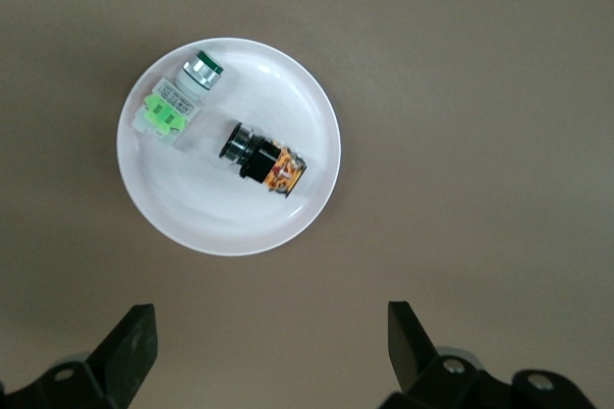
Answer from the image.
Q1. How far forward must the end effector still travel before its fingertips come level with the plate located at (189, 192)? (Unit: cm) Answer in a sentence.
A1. The along-axis distance from the fingertips to the plate works out to 18.9 cm.

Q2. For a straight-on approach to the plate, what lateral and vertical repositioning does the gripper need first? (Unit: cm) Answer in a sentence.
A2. Relative to where the gripper currently aims, the plate lies 8.3 cm left and 1.5 cm up.

